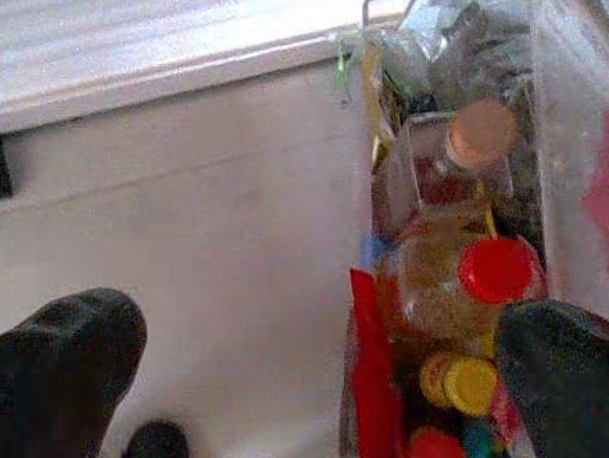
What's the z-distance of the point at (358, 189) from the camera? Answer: 27.4 inches
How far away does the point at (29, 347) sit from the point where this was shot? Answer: 2.8 inches
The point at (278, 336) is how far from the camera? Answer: 26.3 inches
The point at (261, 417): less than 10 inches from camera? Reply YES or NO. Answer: NO
